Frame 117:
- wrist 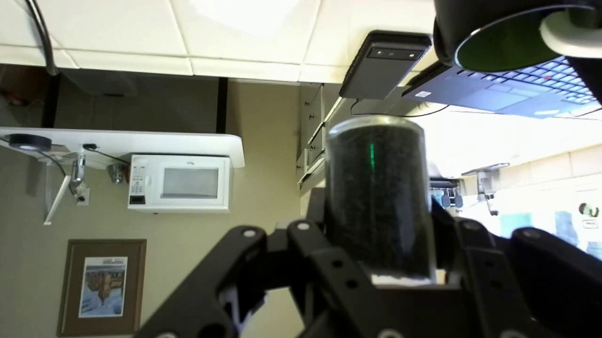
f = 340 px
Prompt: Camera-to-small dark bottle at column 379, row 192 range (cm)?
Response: 13.1 cm

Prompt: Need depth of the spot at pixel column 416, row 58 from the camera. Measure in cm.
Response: 44.3 cm

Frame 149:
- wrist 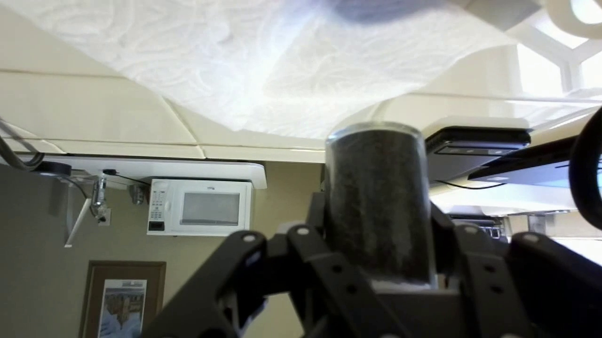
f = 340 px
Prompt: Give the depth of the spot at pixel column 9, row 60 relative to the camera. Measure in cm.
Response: 18.8 cm

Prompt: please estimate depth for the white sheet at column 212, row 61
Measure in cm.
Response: 17.1 cm

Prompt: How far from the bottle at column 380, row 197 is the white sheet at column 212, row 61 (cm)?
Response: 10.8 cm

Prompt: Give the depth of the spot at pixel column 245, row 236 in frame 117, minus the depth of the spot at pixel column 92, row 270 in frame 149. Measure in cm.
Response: -182.2 cm

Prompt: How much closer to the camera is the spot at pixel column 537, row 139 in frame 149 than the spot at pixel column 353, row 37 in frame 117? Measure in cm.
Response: 9.8 cm

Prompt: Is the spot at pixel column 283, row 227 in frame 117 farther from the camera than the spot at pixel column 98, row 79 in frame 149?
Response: Nope

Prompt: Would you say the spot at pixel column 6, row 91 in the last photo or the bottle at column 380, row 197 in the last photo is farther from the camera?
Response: The spot at pixel column 6, row 91 in the last photo

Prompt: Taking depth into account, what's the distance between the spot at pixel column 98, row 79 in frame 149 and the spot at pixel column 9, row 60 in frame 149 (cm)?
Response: 4.2 cm

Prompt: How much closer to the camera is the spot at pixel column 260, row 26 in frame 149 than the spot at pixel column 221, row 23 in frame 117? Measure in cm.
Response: 24.1 cm

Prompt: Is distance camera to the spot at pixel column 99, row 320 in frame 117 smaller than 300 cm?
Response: Yep

